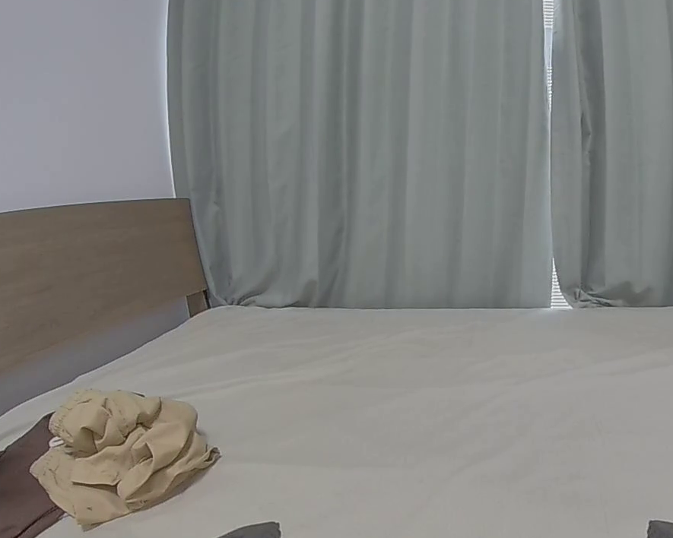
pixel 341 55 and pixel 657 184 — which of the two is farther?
pixel 341 55

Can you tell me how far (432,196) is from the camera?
1.395 meters

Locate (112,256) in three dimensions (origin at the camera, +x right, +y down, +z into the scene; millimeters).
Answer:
(-769, -59, 1341)

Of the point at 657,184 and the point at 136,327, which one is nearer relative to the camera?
the point at 657,184

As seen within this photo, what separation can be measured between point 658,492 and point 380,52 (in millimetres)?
1520

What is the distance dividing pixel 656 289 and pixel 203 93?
1943 mm

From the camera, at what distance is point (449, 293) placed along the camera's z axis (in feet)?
4.738

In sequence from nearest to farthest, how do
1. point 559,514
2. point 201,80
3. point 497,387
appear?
point 559,514
point 497,387
point 201,80

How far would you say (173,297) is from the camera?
5.215 feet

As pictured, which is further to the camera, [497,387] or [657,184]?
[657,184]

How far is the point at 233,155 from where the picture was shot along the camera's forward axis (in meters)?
1.637

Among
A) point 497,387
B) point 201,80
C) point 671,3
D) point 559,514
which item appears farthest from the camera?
point 201,80

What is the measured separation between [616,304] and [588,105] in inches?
28.52

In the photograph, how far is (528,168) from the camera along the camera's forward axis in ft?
4.064

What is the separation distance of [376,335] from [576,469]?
30.49 inches

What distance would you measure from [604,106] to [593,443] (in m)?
1.138

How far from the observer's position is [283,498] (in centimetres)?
50.5

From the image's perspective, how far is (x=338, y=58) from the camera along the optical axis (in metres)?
1.447

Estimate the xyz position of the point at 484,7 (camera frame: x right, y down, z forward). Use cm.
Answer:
(44.8, -93.7, 121.2)

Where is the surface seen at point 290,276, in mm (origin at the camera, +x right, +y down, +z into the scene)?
(-184, 30, 1638)

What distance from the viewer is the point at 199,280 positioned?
1.728m

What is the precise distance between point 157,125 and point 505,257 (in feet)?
4.958

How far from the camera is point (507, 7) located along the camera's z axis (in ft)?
3.909
